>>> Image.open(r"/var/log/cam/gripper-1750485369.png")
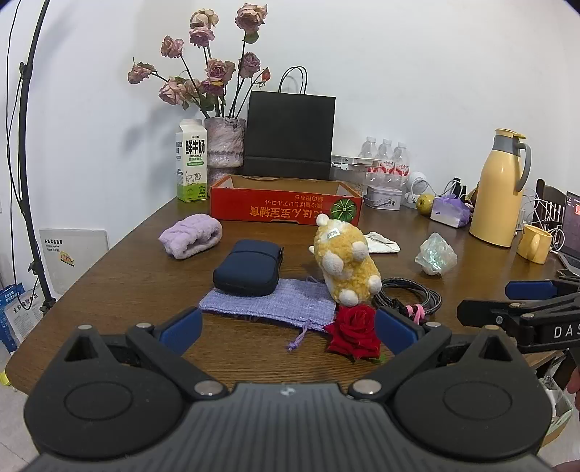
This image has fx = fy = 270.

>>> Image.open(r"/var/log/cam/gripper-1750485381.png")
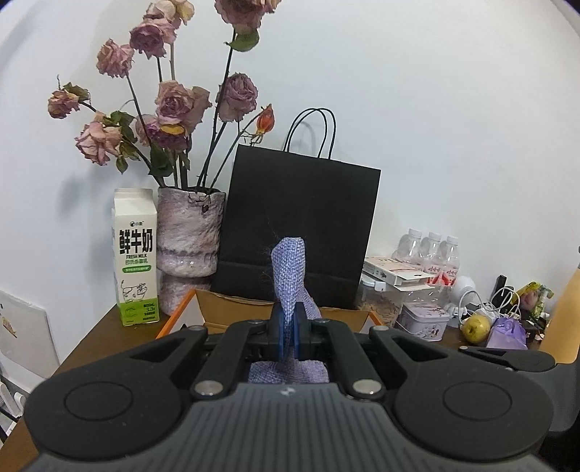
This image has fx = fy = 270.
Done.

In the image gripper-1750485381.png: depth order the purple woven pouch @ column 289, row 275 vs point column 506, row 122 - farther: point column 506, row 122
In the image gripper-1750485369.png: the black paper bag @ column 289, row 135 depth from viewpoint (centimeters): 73.8
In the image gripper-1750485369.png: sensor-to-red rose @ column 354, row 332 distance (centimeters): 21.7
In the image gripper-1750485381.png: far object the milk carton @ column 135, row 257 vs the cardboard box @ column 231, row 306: cardboard box
